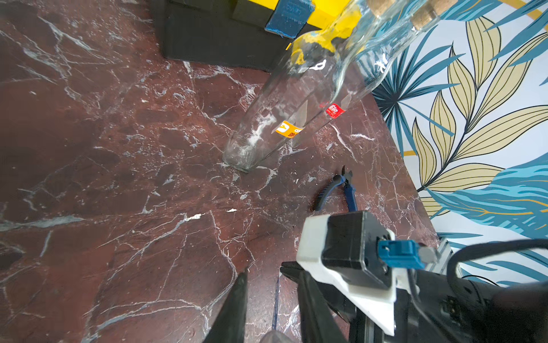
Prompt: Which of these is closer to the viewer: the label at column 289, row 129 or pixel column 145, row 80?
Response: label at column 289, row 129

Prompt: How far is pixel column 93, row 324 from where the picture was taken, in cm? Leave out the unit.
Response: 17.9

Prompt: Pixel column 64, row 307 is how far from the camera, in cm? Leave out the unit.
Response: 17.3

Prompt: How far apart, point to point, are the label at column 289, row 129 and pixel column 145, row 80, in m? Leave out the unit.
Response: 0.229

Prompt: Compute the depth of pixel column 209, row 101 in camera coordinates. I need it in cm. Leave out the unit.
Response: 32.4

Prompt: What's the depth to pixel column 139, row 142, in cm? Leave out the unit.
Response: 24.9

